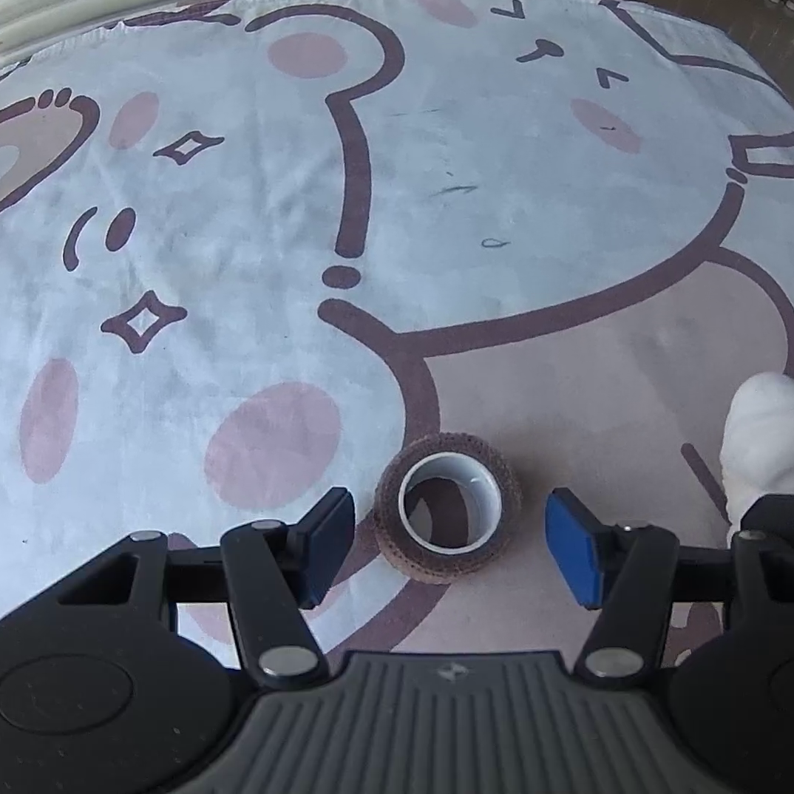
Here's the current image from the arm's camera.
In this picture, how far from the camera is the brown bandage roll? Depth: 7.1in.
Can I get the width of the brown bandage roll? It measures about 1.7in.
Quick one: depth of the bear-print cloth? I'd estimate 8.2in.
